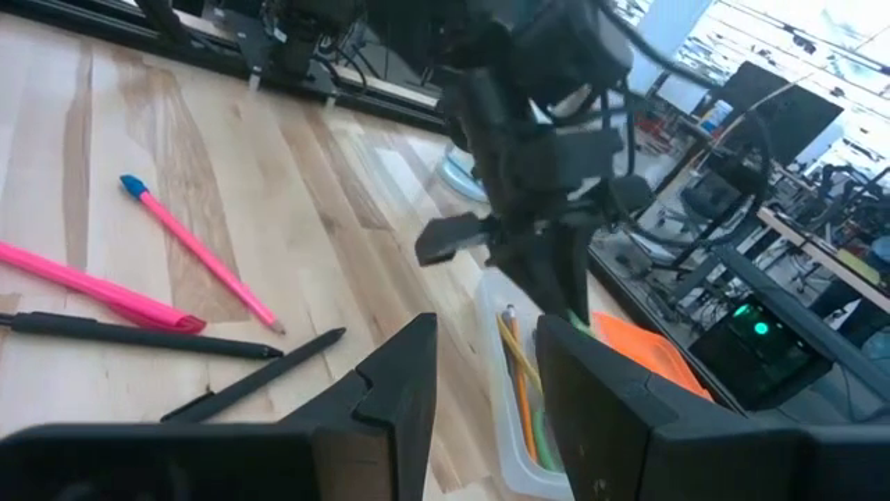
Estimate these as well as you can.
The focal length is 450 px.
Input: how far r the fingers from the black pen at [45, 324]
Give it in millimeters. Roughly is fine. Spell it out.
Output: two hundred fifty-six millimetres
Input: Sideways adjustment for the blue cap? Give it in millimeters. Roughly is fine. Spell it out.
Output: left two hundred forty-nine millimetres
Input: How far forward along the tool axis does the blue cap sit relative to the gripper's fingertips? Give it in millimeters. Roughly is fine. Spell it out.
Output: two hundred forty-one millimetres
